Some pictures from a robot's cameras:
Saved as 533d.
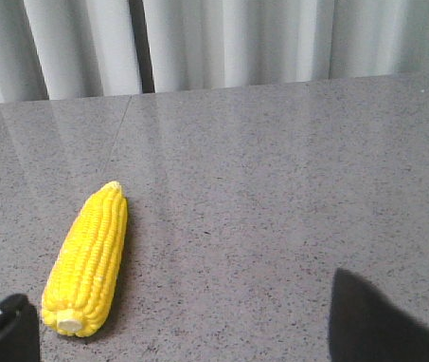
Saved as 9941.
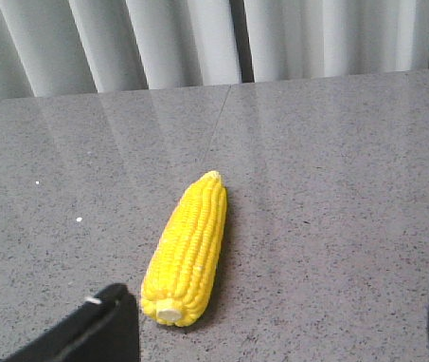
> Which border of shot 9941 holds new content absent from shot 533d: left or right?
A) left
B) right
A
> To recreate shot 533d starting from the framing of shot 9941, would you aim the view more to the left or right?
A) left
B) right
B
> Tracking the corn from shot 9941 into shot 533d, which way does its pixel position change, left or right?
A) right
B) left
B
